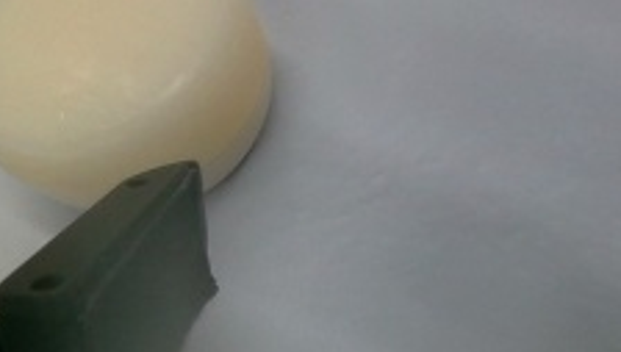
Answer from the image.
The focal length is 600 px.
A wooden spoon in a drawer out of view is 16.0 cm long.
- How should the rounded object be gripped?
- Grip it gently around its sides so it doesn't slip.
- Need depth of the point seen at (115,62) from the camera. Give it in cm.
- 13.2 centimeters, roughly.
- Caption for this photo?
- A dark gripper finger beside a cream-coloured rounded object on a pale grey surface.
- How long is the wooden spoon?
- The wooden spoon is 16.0 cm long.
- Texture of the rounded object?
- Smooth
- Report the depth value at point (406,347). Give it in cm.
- Maybe 13.2 centimeters.
